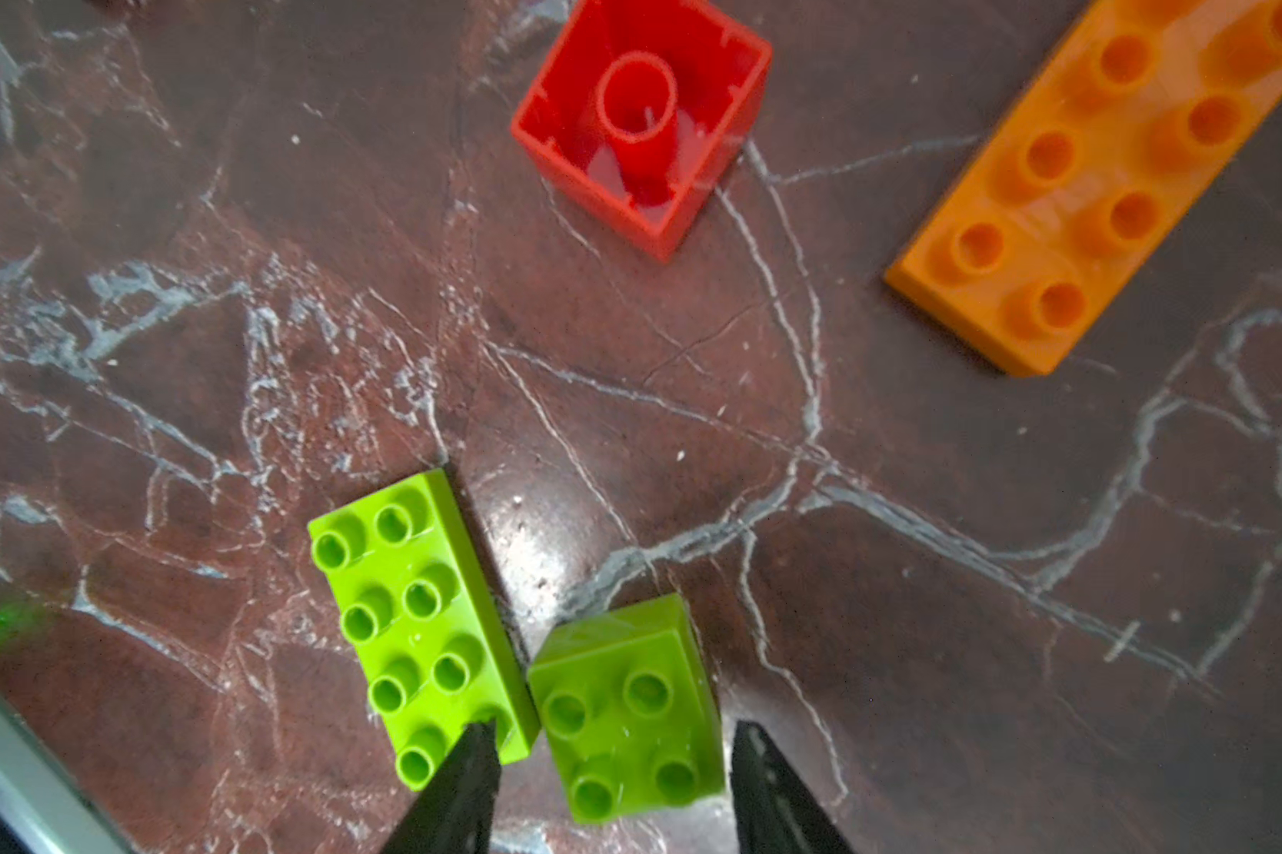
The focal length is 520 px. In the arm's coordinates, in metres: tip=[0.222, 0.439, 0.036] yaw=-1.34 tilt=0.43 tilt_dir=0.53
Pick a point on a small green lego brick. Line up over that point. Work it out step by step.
Small green lego brick: at (627, 712)
Going straight down, the gripper lands at: (616, 736)
Gap right in the picture ≈ 0.002 m
Gap up in the picture ≈ 0.005 m
Picture right, in the arm's axes = (cos(yaw), sin(yaw)) = (cos(-1.34), sin(-1.34)) = (0.229, -0.973)
Picture up, in the arm's axes = (-sin(yaw), cos(yaw)) = (0.973, 0.229)
Move = gap right × picture right + gap up × picture up = 0.002 × (0.229, -0.973) + 0.005 × (0.973, 0.229) = (0.005, -0.001) m
Goal = tip + move = (0.222, 0.439) + (0.005, -0.001) = (0.227, 0.438) m
Distance to move = √(0.005² + (-0.001)²) = 0.005 m
Lined up before the move (within 0.02 m)? 0.005 < 0.02, so yes
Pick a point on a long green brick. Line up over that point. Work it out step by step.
Long green brick: at (421, 615)
Going straight down, the gripper lands at: (616, 736)
Gap right in the picture ≈ -0.043 m
Gap up in the picture ≈ 0.017 m
Picture right, in the arm's axes = (cos(yaw), sin(yaw)) = (cos(-1.34), sin(-1.34)) = (0.229, -0.973)
Picture up, in the arm's axes = (-sin(yaw), cos(yaw)) = (0.973, 0.229)
Move = gap right × picture right + gap up × picture up = -0.043 × (0.229, -0.973) + 0.017 × (0.973, 0.229) = (0.007, 0.046) m
Goal = tip + move = (0.222, 0.439) + (0.007, 0.046) = (0.229, 0.485) m
Distance to move = √(0.007² + 0.046²) = 0.047 m
Lined up before the move (within 0.02 m)? 0.047 ≥ 0.02, so no
